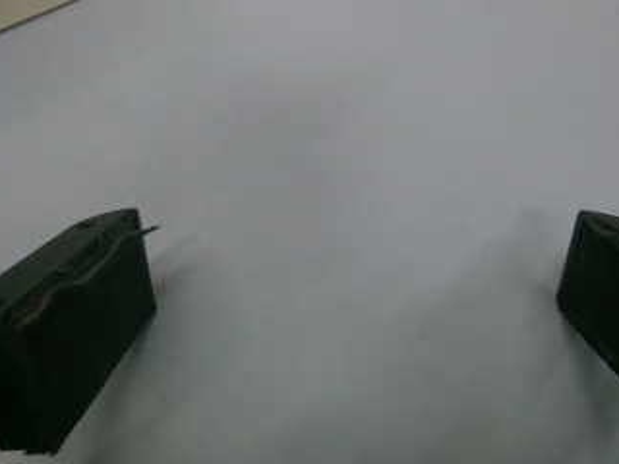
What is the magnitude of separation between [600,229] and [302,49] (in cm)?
9.3

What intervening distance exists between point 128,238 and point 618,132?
0.418 ft

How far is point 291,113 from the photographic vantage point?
11.7 centimetres

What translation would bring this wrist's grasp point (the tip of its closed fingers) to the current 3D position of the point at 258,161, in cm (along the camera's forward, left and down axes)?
(0.0, 2.8, -2.0)

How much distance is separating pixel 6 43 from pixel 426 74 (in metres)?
0.126

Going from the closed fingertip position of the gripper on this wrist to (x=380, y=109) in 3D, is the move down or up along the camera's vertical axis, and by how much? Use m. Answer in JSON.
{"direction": "up", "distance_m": 0.036}

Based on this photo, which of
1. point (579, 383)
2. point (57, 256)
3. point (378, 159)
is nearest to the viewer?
point (57, 256)

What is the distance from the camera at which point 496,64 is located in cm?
12.3

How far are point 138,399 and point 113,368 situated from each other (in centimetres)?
1.9

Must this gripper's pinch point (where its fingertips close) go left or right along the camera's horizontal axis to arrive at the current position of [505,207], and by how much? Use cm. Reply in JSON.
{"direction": "right", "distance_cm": 3.5}

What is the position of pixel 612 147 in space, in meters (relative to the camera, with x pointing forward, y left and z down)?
(0.111, -0.083, -0.023)

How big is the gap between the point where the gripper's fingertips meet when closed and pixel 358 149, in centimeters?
2.4

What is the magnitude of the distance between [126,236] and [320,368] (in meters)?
0.048

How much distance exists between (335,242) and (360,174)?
20 mm

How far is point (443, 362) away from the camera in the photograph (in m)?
0.091

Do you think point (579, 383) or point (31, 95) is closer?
point (579, 383)

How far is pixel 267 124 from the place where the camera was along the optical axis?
11.6cm

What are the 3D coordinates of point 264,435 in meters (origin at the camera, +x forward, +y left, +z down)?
(0.086, 0.009, 0.042)

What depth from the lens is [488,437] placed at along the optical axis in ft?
0.278

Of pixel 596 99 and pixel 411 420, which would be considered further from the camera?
pixel 596 99

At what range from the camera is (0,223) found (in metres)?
0.106

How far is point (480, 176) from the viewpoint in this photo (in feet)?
0.354

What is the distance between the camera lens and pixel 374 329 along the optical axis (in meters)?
0.094

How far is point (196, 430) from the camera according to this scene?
8.7cm

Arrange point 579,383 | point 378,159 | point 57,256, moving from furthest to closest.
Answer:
point 378,159, point 579,383, point 57,256

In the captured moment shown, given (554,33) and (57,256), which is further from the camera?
(554,33)

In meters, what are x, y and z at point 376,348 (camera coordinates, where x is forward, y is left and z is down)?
(0.092, -0.015, 0.026)
